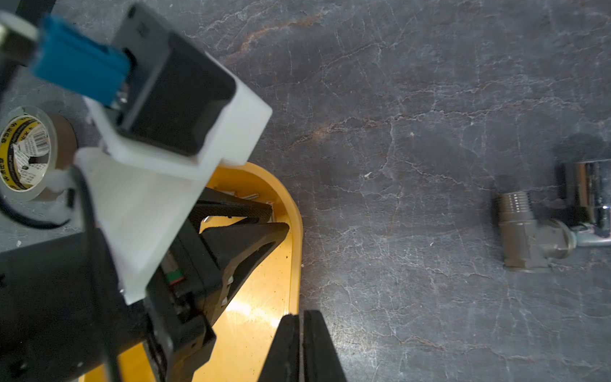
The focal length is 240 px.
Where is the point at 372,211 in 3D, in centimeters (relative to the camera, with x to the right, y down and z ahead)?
(5.8, 1.7, 21.2)

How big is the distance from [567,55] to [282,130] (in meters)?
0.231

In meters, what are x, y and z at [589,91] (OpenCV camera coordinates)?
(0.214, -0.070, 0.188)

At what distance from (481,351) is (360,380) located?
3.84 inches

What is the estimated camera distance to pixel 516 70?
0.649 feet

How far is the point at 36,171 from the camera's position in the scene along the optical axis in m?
0.266

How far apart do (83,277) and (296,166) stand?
0.163 metres

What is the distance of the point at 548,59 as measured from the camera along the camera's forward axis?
0.194 m

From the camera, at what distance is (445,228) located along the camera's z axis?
201 millimetres

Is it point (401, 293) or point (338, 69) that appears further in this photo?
point (338, 69)

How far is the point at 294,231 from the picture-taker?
16.5cm

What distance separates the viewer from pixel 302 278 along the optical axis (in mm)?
219

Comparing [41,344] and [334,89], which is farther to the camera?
[334,89]

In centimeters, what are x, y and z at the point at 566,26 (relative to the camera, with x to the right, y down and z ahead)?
(20.2, -11.8, 19.3)

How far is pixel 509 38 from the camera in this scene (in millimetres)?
200

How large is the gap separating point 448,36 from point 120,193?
255 millimetres

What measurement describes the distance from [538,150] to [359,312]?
0.185 m

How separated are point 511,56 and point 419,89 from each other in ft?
0.235

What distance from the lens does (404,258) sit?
0.205 metres

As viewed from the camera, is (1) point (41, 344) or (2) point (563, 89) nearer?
(1) point (41, 344)

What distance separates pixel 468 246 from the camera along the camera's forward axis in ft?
0.646
